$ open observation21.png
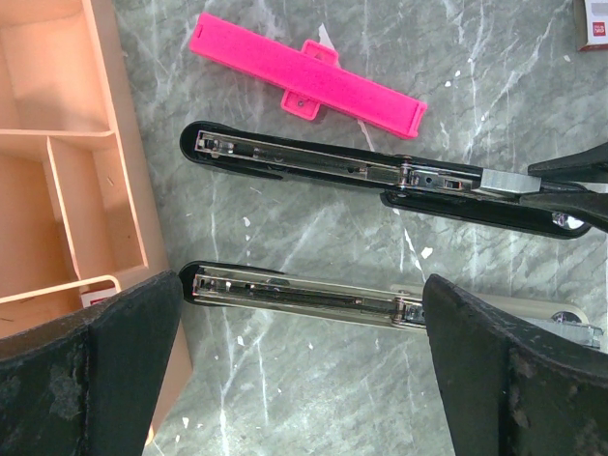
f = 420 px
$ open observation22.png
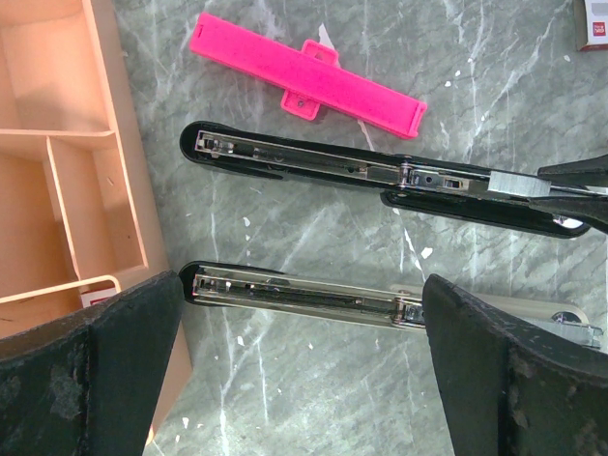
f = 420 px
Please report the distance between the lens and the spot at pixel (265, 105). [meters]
0.290 m

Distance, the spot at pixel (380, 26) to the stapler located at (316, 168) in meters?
0.118 m

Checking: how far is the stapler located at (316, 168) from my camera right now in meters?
0.265 m

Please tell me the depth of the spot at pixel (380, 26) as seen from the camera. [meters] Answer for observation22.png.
0.293 m

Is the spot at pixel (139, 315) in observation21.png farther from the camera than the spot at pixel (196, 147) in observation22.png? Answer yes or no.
no

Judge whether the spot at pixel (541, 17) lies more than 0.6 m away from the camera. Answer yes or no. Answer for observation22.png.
no

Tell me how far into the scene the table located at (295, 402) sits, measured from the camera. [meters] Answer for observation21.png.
0.292 m

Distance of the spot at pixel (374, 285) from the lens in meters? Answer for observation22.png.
0.294 m

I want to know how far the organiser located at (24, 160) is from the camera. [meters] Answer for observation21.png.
0.251 m

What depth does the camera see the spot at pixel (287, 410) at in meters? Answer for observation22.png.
0.292 m

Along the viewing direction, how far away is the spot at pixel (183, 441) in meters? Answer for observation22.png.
0.289 m

